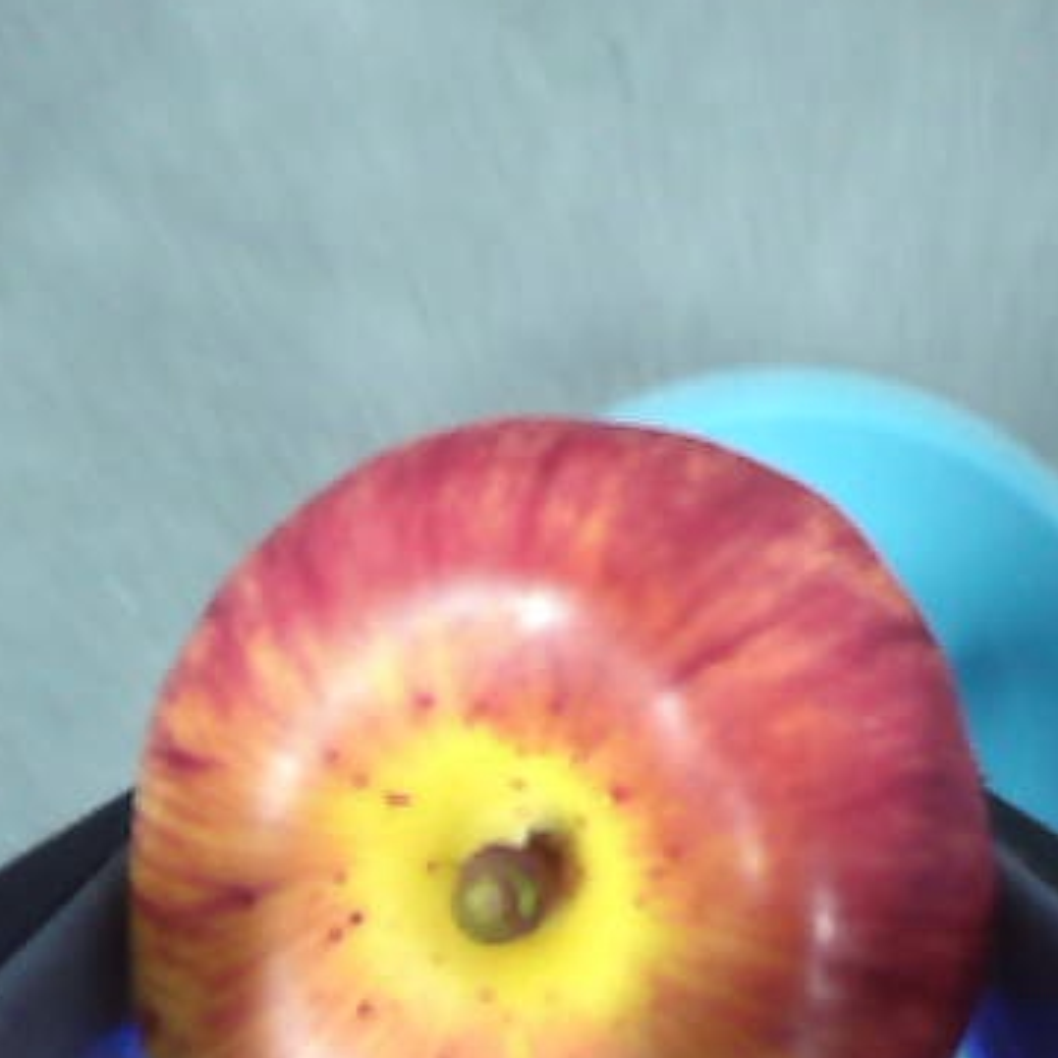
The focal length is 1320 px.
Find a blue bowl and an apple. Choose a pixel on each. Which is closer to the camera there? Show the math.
Blue bowl: pixel (1038, 611), depth ~ 22.9 cm
Apple: pixel (561, 823), depth ~ 9.2 cm
Compare the depths: 9.2 < 22.9
Closer: apple
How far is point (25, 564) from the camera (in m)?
0.287
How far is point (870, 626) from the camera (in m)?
0.097
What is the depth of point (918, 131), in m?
0.314
